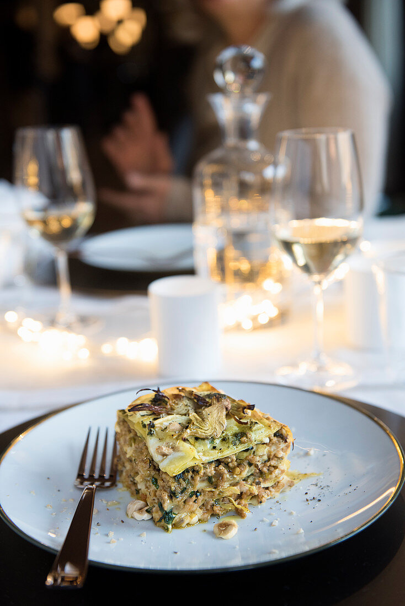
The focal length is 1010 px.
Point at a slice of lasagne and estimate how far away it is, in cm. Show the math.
Location: (200, 454)
Endpoints: (120, 447), (288, 461)
Apparent size = √((288 - 120)² + (461 - 447)²) = 169 px
Physical size ≈ 11.2 cm
Distance from the camera = focal length · physical size / apparent size = 1010 · 11.2 / 169 = 66.9 cm
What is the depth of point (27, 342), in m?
1.00
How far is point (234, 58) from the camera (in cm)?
99.8
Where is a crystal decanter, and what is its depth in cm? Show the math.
Location: (239, 200)
Endpoints: (232, 48), (246, 329)
Apparent size = √((246 - 232)² + (329 - 48)²) = 281 px
Physical size ≈ 28.7 cm
Distance from the camera = focal length · physical size / apparent size = 1010 · 28.7 / 281 = 103.2 cm
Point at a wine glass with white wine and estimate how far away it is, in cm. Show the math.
Location: (318, 230)
Endpoints: (316, 129), (318, 388)
Apparent size = √((318 - 316)² + (388 - 129)²) = 259 px
Physical size ≈ 22.1 cm
Distance from the camera = focal length · physical size / apparent size = 1010 · 22.1 / 259 = 86.2 cm
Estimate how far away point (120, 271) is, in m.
1.09
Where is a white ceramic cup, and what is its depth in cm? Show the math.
Location: (186, 325)
Endpoints: (179, 276), (193, 377)
Apparent size = √((193 - 179)² + (377 - 276)²) = 102 px
Physical size ≈ 9.1 cm
Distance from the camera = focal length · physical size / apparent size = 1010 · 9.1 / 102 = 90.1 cm
